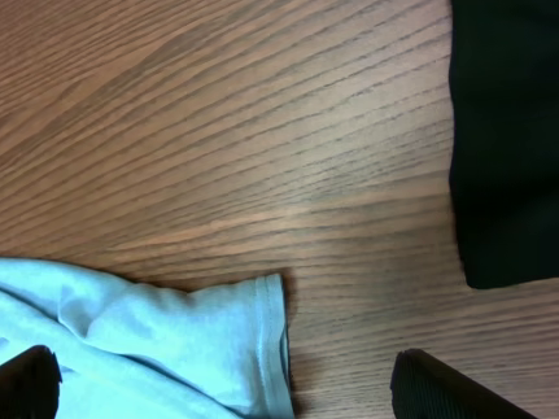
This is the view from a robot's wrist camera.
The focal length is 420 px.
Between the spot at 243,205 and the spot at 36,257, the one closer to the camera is the spot at 243,205.
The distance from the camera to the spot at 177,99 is 10.4 inches.
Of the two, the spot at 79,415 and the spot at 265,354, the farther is the spot at 79,415.
